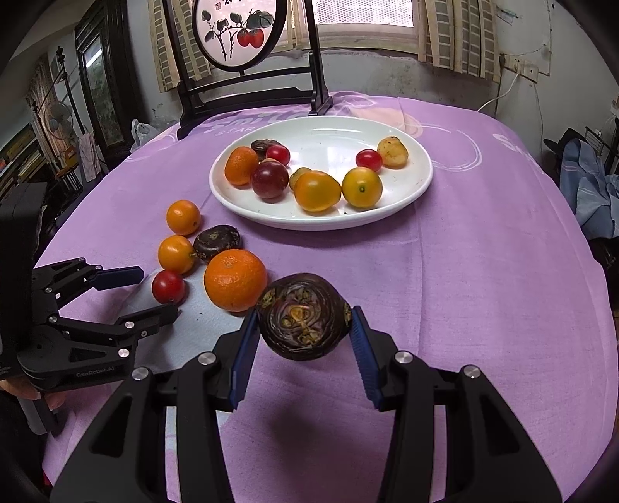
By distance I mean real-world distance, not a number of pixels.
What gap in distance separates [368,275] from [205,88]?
22.19 inches

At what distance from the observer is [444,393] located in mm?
62

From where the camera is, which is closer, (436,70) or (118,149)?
(436,70)

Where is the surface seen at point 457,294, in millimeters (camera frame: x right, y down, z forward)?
(113, 31, 151)

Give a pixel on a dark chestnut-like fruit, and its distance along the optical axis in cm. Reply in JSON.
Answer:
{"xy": [216, 240], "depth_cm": 19.2}

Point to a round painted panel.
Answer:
(240, 34)

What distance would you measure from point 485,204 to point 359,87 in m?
0.933

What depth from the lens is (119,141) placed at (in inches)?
44.70

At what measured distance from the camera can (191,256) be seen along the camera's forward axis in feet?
0.619

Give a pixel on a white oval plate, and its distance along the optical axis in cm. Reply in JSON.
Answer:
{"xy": [418, 185], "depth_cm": 20.4}

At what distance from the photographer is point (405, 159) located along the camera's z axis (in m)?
0.248

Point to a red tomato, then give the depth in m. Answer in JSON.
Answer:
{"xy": [168, 286], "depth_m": 0.163}

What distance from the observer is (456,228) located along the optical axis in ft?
0.621

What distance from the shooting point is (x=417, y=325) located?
14.4 cm

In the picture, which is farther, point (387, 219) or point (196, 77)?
point (196, 77)

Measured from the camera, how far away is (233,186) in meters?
0.258

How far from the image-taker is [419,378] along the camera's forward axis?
0.209ft

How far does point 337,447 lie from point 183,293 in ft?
0.525

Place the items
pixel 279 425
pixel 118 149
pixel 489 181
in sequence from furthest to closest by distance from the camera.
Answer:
1. pixel 118 149
2. pixel 489 181
3. pixel 279 425

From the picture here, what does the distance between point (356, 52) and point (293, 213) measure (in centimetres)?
96.8

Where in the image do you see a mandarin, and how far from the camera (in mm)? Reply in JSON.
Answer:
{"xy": [235, 279], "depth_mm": 147}

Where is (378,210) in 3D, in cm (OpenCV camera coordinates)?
(5.4, -3.2, 17.2)
